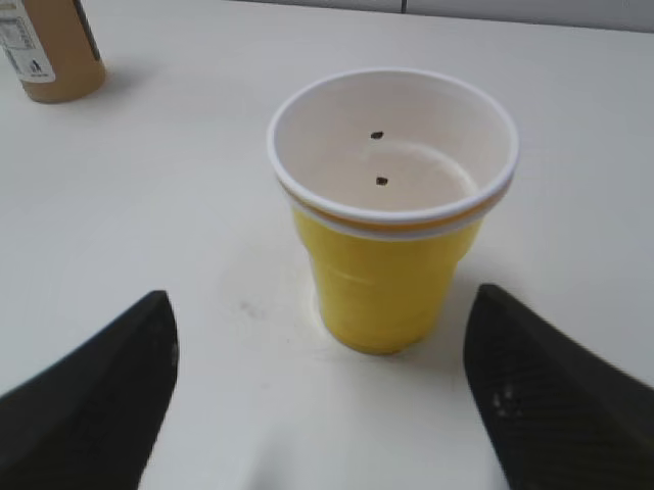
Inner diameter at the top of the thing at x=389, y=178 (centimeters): 7
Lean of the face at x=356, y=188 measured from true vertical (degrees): 44
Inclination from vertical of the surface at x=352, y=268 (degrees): 11
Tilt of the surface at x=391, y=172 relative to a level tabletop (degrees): 42
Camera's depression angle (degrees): 48
